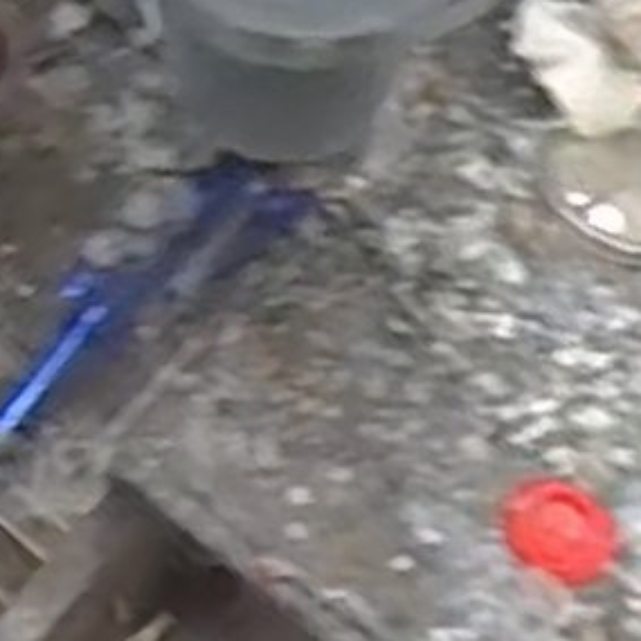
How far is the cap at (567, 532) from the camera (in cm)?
63.2
